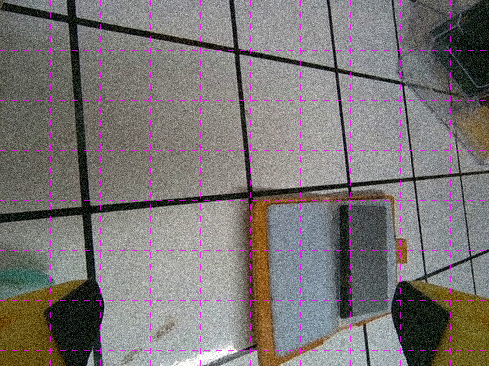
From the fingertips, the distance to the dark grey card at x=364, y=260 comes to 17.5 cm.
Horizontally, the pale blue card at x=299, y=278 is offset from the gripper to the right.
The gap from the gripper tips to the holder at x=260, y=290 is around 9.8 cm.
